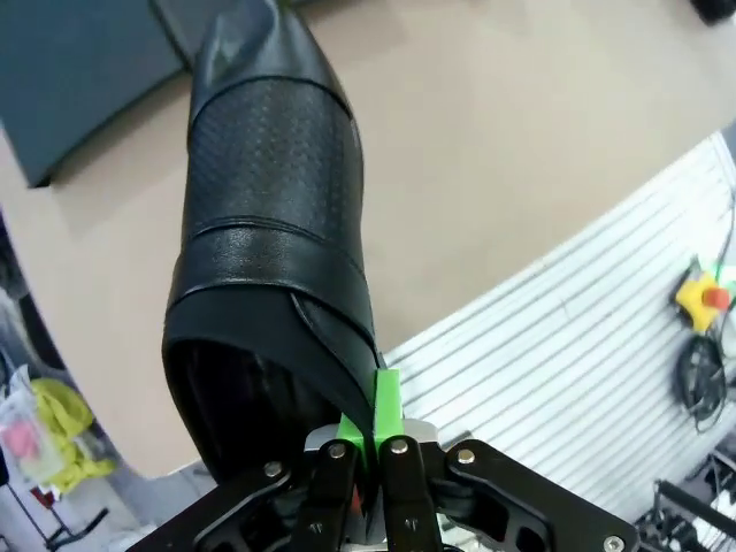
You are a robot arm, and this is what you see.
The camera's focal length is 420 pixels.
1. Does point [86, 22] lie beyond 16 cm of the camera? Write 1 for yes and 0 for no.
1
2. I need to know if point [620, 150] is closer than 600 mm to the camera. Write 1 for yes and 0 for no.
1
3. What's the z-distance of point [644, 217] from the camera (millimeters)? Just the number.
583
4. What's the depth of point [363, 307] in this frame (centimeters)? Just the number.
14.4
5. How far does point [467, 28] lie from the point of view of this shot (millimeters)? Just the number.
411
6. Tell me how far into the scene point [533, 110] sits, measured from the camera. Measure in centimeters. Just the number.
42.2
